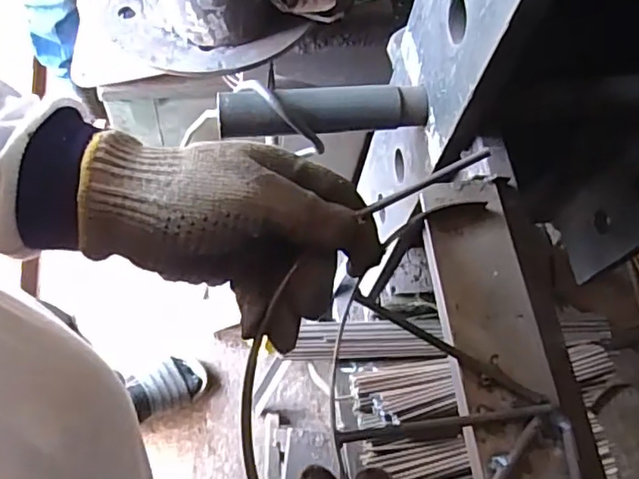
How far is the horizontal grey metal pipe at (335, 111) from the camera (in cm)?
44.3
